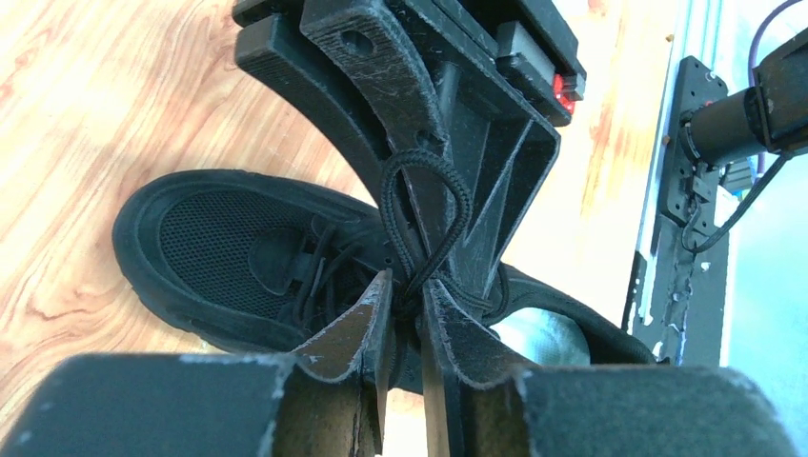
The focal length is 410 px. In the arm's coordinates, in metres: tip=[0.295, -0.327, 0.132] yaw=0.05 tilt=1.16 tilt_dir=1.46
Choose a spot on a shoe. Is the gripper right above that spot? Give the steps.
Shoe: pixel (253, 251)
Going straight down, the gripper lands at: (339, 301)
Error right in the image ≈ -0.053 m
Error up in the image ≈ 0.015 m
Image right, in the arm's axes = (cos(yaw), sin(yaw)) = (cos(0.05), sin(0.05)) = (0.999, 0.050)
Image up, in the arm's axes = (-sin(yaw), cos(yaw)) = (-0.050, 0.999)
Move = error right × image right + error up × image up = -0.053 × (0.999, 0.050) + 0.015 × (-0.050, 0.999) = (-0.054, 0.012) m
New position = tip + move = (0.295, -0.327) + (-0.054, 0.012) = (0.241, -0.315) m
Length of the move = √((-0.054)² + 0.012²) = 0.055 m
Lined up (within 0.02 m)? 0.055 ≥ 0.02, so no
